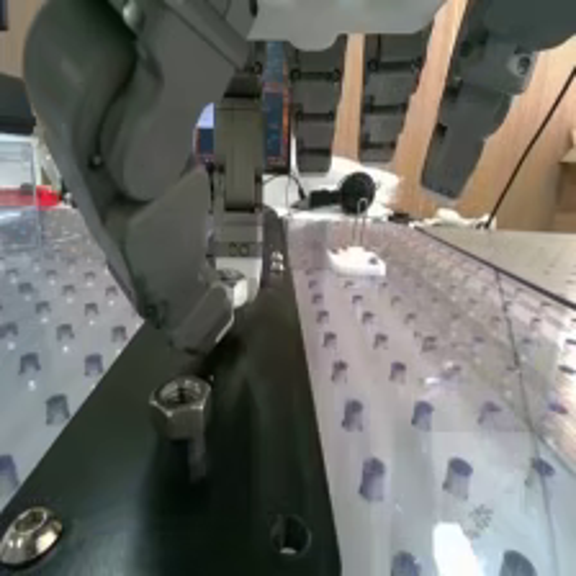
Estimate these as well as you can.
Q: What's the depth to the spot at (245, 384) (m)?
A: 0.115 meters
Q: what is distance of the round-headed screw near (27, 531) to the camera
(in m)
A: 0.067 meters
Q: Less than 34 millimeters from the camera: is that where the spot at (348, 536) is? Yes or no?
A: no
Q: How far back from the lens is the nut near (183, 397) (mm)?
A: 84 millimeters
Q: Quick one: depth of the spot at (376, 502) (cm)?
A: 8.8 centimeters
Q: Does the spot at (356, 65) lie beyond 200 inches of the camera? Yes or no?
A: no
